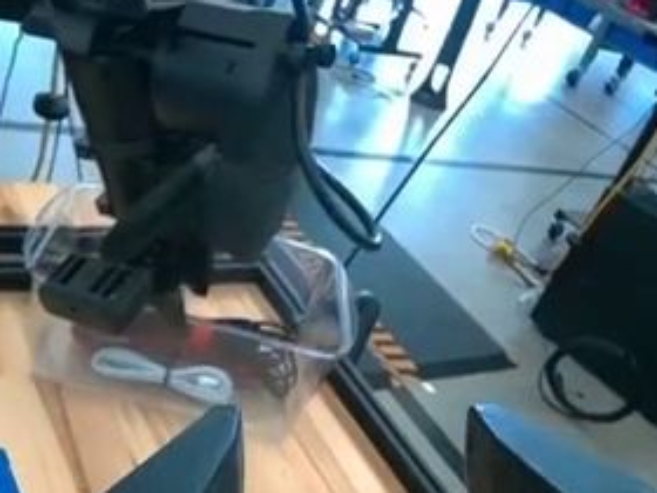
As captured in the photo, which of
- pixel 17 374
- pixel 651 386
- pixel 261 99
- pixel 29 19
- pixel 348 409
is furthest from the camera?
pixel 651 386

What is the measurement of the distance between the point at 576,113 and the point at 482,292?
2.900 metres

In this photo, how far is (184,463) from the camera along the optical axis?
81 millimetres

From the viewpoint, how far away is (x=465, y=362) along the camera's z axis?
2388mm

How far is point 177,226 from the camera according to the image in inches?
16.93

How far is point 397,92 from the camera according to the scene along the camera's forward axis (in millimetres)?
4666

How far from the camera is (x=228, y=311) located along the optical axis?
0.714m

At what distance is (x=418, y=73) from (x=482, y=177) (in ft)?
3.843

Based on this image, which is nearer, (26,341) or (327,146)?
(26,341)

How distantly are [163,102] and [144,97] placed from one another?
0.022 m

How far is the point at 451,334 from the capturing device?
250.9cm

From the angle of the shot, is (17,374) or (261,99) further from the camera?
(17,374)

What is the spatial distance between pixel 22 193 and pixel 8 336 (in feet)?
0.708

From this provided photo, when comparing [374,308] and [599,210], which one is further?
[599,210]

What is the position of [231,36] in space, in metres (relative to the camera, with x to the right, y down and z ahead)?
(-0.045, -0.096, 0.354)

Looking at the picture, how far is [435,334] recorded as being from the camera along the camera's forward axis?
2473 mm

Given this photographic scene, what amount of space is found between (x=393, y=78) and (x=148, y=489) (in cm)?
487.3

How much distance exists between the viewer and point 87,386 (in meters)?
0.567

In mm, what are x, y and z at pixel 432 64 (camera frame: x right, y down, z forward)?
(628, -1101, 4749)

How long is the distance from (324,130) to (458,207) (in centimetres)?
76.3

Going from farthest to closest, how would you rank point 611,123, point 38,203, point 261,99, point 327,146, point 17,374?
point 611,123, point 327,146, point 38,203, point 17,374, point 261,99

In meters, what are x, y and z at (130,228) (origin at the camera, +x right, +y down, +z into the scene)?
(-0.112, -0.010, 0.422)

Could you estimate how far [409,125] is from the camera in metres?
4.244
